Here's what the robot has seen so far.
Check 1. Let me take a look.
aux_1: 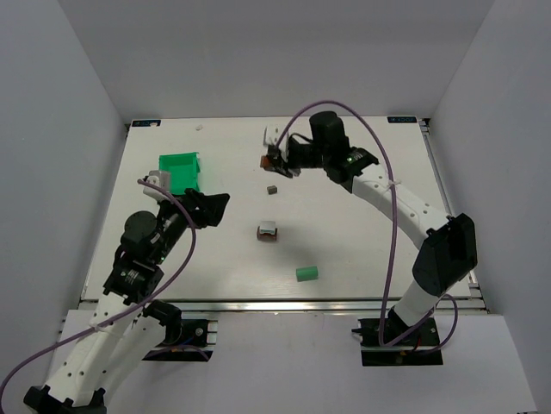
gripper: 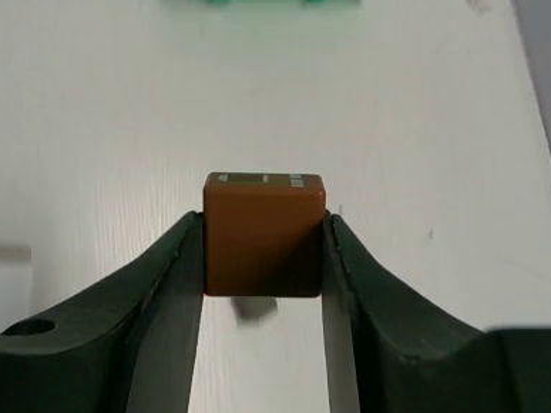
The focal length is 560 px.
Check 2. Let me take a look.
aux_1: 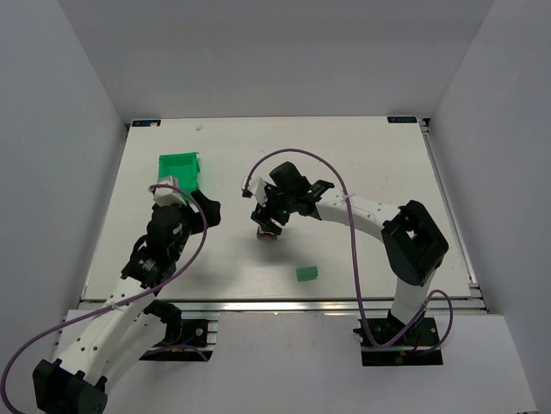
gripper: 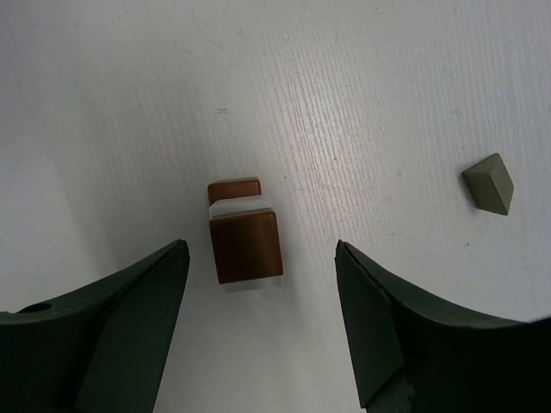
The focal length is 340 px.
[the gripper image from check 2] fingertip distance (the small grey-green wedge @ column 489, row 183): 0.151 metres
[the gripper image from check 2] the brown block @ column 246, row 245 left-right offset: 0.006 metres to the left
